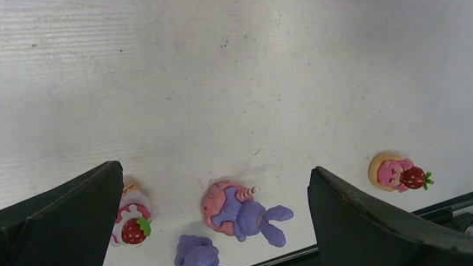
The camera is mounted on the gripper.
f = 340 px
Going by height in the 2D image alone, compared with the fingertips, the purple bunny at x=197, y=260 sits lower.
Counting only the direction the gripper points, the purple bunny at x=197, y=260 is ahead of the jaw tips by 1.3 in.
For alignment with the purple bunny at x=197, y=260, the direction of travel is left.
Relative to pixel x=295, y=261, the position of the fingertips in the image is higher.
